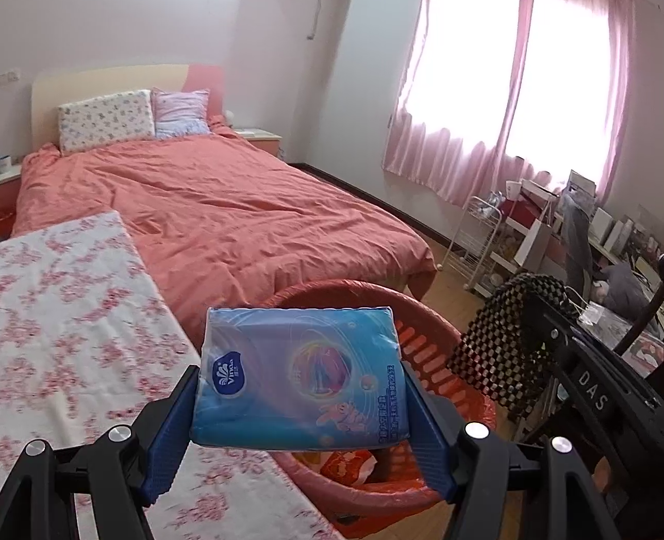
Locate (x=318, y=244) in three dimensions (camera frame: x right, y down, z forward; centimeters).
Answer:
(-4.0, -7.6, 95.5)

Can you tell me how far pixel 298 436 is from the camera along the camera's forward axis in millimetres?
89

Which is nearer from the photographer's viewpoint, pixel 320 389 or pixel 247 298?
pixel 320 389

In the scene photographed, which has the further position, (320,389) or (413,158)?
(413,158)

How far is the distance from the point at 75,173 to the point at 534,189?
2491mm

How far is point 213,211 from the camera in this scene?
1.046 meters

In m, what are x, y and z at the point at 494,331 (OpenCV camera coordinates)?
(0.093, 0.034, 0.163)

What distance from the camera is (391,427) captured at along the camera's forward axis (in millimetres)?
92

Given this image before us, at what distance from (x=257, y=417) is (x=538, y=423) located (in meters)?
1.040

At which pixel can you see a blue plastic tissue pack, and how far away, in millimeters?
(301, 375), 100 millimeters

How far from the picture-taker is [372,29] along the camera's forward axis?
2316mm

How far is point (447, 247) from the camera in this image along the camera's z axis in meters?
2.423

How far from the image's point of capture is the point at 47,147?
1.288m

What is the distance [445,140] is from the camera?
2.203m

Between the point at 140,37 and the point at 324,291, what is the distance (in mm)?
2434

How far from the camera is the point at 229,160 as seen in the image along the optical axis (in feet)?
5.293

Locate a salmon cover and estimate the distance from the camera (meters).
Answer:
(209, 210), 1.058 meters

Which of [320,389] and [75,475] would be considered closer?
[75,475]

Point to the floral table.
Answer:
(18, 339)

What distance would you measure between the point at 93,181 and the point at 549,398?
196.6cm

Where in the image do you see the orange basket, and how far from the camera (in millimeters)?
(435,354), 388 millimeters
